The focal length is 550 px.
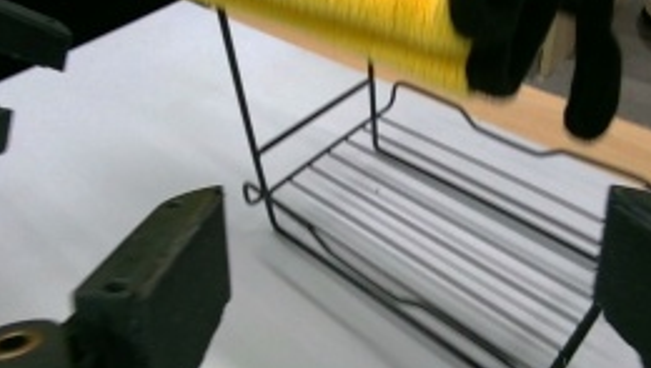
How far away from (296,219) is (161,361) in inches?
11.65

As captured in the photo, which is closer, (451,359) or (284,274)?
(451,359)

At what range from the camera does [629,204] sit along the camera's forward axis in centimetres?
8.6

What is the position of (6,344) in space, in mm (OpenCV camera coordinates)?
(-37, 19, 66)

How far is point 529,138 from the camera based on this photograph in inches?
17.27

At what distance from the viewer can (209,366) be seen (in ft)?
0.98

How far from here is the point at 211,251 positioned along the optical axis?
90mm

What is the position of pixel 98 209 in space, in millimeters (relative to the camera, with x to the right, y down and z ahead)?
(-162, 18, 404)

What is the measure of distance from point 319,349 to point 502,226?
0.14 metres

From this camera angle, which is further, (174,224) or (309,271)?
(309,271)

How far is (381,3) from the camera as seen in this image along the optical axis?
0.422 feet

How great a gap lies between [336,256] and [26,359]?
0.29 meters

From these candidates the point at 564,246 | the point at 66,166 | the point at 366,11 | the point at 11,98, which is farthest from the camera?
the point at 11,98

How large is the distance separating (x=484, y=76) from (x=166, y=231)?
0.260ft

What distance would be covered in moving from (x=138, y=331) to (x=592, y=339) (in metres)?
0.28

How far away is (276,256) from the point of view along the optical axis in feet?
1.16

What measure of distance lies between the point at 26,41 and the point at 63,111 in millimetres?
254

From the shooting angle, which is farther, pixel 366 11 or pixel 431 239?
pixel 431 239

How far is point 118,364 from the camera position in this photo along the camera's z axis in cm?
6.9

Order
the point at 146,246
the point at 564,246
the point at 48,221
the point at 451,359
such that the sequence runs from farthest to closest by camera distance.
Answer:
the point at 48,221, the point at 564,246, the point at 451,359, the point at 146,246

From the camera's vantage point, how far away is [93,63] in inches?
22.36

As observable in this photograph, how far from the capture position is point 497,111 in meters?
0.47

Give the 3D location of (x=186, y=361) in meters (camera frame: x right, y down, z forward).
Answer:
(-0.020, 0.026, 0.080)
